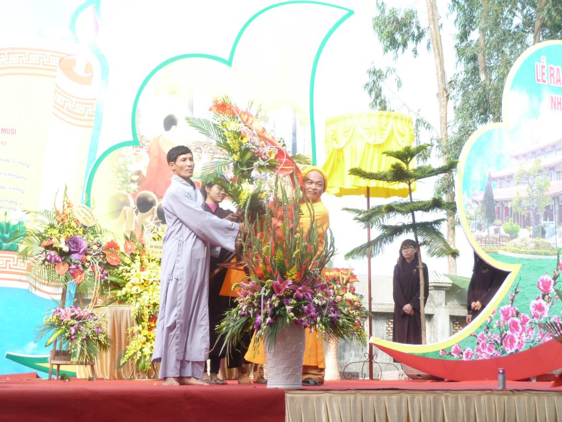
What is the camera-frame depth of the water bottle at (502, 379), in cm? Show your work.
Edge pixels: (501, 367), (502, 390)
True size across the view ≈ 13.7 cm
Size in pixels = sqrt((502 - 501)^2 + (390 - 367)^2) = 23 px
Focal length ≈ 1090 px
Depth = focal length * true size / size in pixels = 1090 * 13.7 / 23 = 649.3 cm
